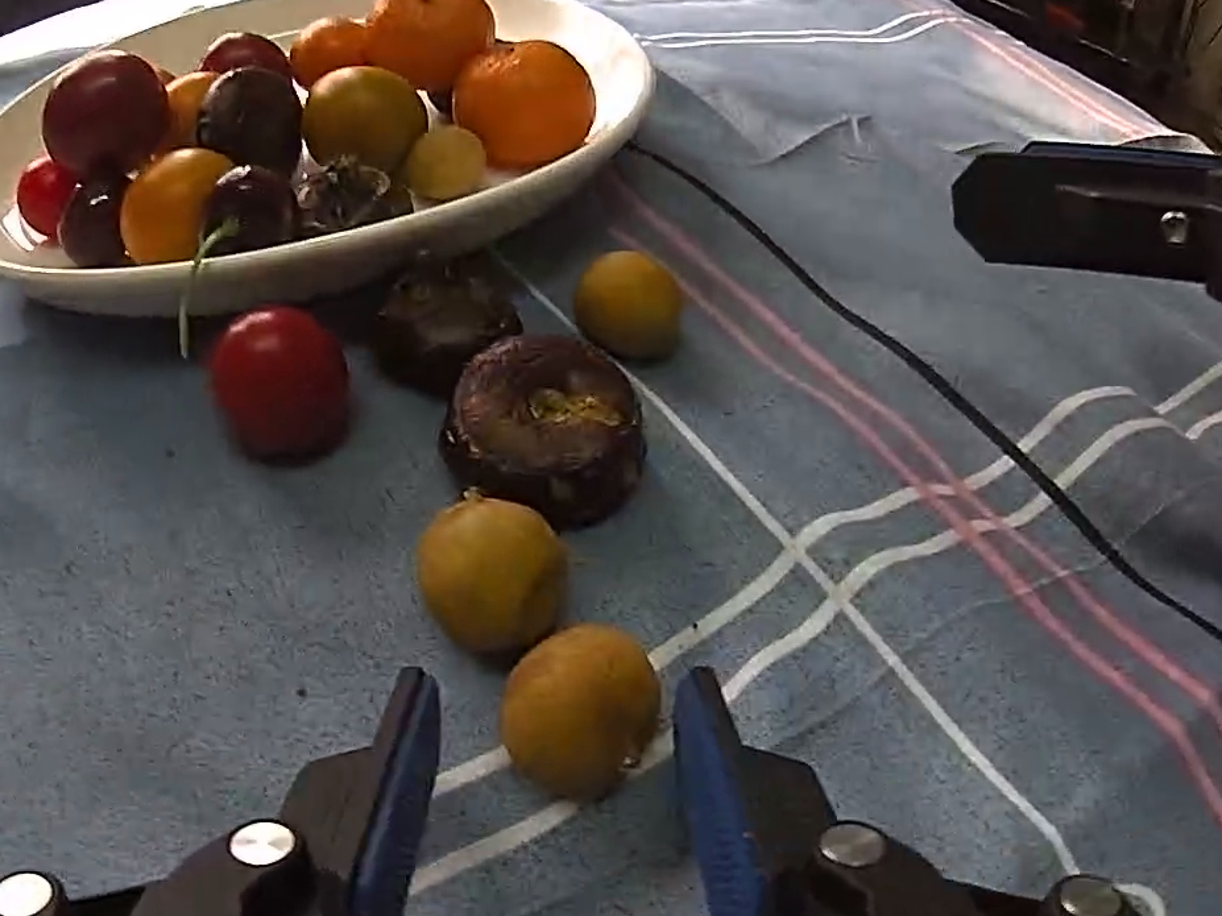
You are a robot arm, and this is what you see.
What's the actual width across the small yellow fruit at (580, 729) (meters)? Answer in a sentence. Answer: The small yellow fruit at (580, 729) is approximately 0.027 meters in width.
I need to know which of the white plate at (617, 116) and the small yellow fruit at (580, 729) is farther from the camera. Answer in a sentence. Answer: Of the pair the white plate at (617, 116) and the small yellow fruit at (580, 729), the one farther out is the white plate.
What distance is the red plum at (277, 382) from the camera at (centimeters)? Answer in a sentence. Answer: The red plum at (277, 382) sits 15.8 centimeters from the camera.
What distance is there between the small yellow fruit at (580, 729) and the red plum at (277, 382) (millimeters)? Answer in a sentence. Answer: A string stretched from the small yellow fruit at (580, 729) to the red plum at (277, 382) would measure 93 millimeters.
